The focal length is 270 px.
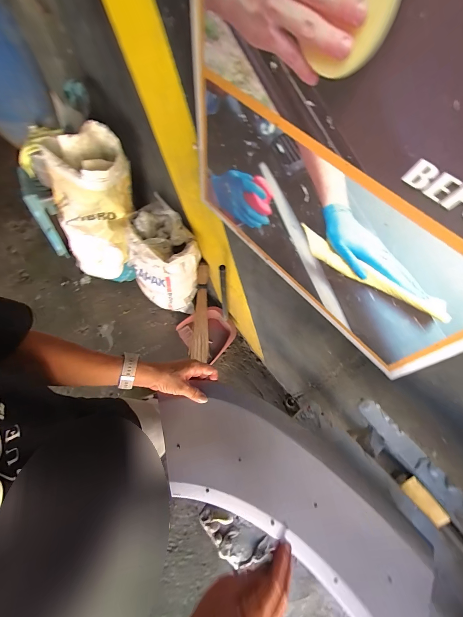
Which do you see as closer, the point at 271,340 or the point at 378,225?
the point at 378,225

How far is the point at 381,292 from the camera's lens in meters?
0.534

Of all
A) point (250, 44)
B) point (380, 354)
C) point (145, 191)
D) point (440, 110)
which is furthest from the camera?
point (145, 191)

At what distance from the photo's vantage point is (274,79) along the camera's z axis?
19.23 inches

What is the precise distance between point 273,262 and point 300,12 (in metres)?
0.506

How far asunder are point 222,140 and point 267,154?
17.9 cm

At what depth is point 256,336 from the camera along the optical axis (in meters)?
1.494

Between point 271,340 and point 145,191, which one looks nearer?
point 271,340

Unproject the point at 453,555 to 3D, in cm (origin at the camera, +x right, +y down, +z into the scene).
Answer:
(41.0, 45.5, 49.0)

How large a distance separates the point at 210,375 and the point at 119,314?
1.268m

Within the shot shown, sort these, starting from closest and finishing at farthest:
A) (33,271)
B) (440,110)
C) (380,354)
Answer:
(440,110), (380,354), (33,271)

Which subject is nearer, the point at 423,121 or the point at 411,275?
the point at 423,121

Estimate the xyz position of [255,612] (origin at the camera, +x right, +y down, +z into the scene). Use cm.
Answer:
(2.6, 33.3, 29.1)

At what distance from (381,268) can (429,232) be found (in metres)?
0.103

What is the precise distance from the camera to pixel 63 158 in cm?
120.5

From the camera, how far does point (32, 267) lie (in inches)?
67.51

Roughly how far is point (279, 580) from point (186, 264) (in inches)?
43.56

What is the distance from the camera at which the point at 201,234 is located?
4.305 feet

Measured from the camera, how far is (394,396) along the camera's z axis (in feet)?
2.517

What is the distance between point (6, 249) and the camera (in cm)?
180.5

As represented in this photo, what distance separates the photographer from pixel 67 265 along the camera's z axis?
5.641ft

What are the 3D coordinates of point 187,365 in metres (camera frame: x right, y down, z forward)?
(-0.084, 0.109, 0.509)

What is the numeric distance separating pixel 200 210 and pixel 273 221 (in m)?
0.674
